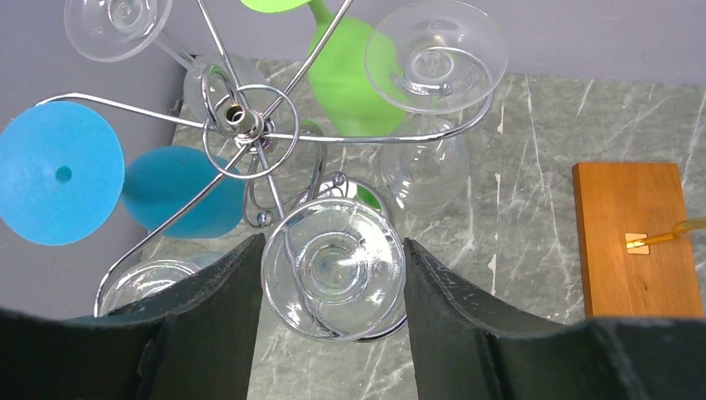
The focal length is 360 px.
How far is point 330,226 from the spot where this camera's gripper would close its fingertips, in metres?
0.008

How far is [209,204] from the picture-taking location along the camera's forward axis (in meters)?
0.288

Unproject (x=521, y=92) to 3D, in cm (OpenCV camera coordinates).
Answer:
(25.0, -16.2, 52.6)

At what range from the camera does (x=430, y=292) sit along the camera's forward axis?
0.093 metres

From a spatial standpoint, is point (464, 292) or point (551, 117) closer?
point (464, 292)

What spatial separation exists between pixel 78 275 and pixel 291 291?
1.506 feet

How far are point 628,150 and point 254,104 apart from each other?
1.705ft

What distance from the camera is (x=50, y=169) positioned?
0.186 metres

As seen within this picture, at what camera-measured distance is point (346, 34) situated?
10.31 inches

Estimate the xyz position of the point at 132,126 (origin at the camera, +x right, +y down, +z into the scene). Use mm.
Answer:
(-325, -113, 529)

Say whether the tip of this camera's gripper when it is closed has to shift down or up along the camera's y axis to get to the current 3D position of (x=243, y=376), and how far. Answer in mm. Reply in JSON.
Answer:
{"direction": "down", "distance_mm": 35}

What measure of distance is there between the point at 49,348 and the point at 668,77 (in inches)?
26.99

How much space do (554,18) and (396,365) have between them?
18.62 inches

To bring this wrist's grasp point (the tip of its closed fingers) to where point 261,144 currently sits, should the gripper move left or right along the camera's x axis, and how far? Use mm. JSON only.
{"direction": "left", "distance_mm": 44}

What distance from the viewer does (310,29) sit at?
0.518 metres

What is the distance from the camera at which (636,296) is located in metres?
0.427

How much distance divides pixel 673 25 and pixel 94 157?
0.593 m

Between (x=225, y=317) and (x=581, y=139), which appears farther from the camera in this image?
(x=581, y=139)

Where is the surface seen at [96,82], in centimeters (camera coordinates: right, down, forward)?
(-33.1, -15.6, 46.2)

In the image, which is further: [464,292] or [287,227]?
[287,227]

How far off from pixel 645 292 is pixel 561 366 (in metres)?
0.513

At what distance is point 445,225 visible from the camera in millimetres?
493

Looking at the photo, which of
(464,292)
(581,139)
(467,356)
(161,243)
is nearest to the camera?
(467,356)

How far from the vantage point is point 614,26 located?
43.2 cm

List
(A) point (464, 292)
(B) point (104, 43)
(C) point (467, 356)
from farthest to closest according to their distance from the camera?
(B) point (104, 43), (A) point (464, 292), (C) point (467, 356)

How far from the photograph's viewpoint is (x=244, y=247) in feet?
0.413

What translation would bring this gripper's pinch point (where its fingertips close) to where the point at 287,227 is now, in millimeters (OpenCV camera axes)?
(-21, -7, 4)
